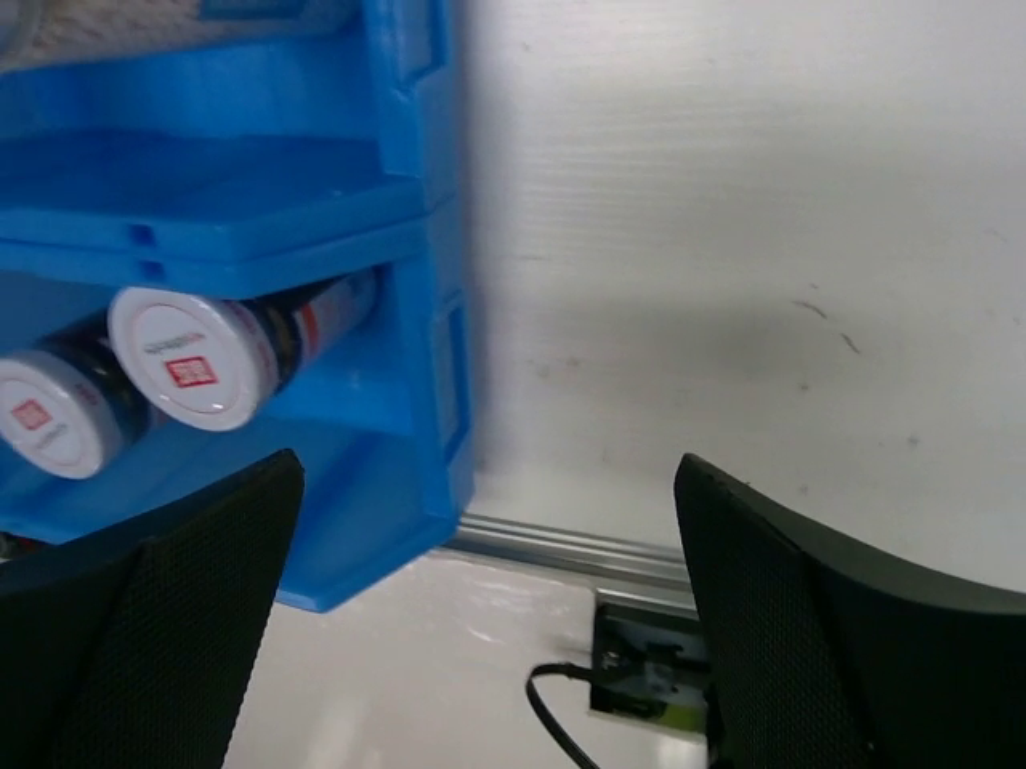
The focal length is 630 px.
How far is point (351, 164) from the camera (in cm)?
22.4
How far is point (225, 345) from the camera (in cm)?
21.2
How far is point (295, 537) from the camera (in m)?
0.279
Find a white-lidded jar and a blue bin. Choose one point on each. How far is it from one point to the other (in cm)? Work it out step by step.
White-lidded jar: pixel (72, 412), depth ~ 25.7 cm
Blue bin: pixel (250, 169), depth ~ 22.4 cm
Gap across the image ~ 12.5 cm
Depth gap = 25.7 - 22.4 = 3.3 cm
Total distance = sqrt(gap across the image**2 + depth gap**2) = sqrt(12.5**2 + 3.3**2) = 12.9 cm
